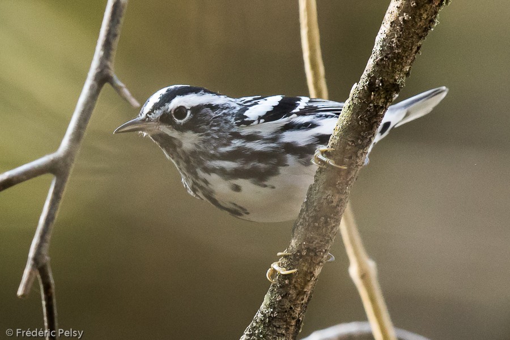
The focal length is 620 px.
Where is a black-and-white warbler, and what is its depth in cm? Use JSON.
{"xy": [250, 143], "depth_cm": 21.9}
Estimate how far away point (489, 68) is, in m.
0.259
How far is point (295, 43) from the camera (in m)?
0.259
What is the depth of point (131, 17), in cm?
25.2
